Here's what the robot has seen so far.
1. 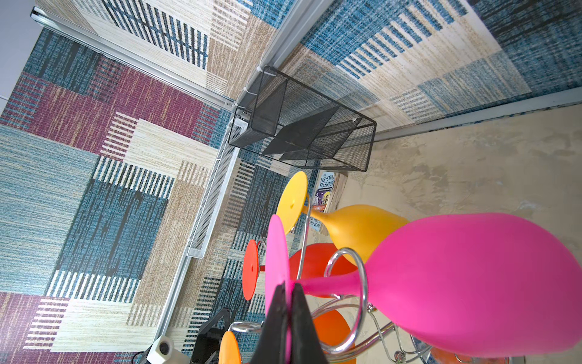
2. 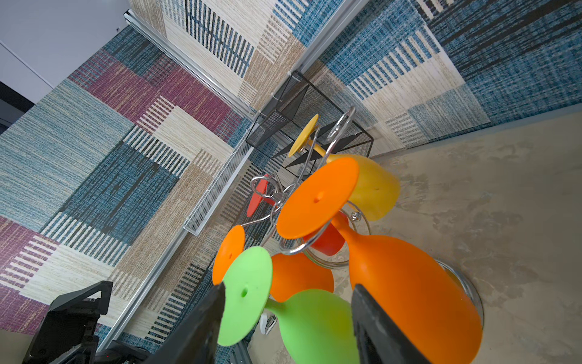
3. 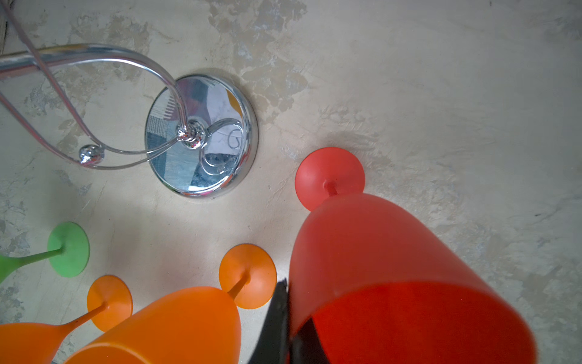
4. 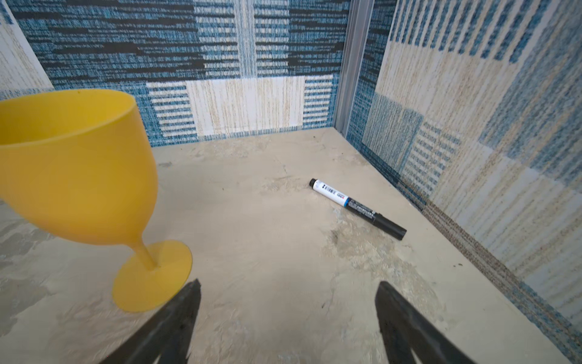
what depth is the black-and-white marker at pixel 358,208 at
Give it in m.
0.286 meters
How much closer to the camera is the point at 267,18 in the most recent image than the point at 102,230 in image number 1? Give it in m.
0.238 meters
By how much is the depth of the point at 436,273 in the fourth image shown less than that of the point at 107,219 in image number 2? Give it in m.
0.429 meters
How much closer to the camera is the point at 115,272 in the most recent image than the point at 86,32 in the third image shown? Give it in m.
0.082 meters
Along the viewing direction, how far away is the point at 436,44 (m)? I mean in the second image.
0.394 meters
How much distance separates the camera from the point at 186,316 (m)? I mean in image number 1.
0.735 meters
